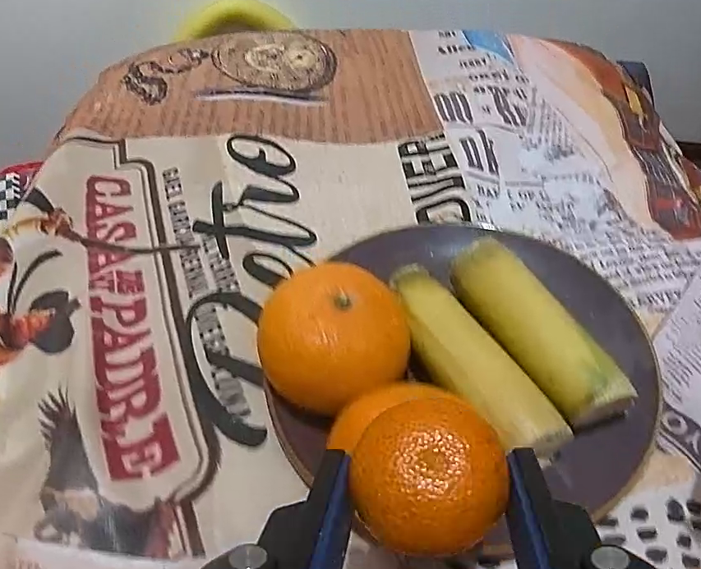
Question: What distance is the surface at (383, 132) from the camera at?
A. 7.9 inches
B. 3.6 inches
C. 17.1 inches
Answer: C

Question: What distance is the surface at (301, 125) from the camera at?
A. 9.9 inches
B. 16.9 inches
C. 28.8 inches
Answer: B

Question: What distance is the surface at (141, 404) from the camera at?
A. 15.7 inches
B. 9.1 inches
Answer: B

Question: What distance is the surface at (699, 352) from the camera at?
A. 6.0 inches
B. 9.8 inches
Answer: B

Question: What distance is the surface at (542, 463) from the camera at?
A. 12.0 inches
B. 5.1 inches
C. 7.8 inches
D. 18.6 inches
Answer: C

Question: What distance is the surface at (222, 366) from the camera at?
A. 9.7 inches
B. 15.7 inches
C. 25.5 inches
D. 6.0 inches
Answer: A

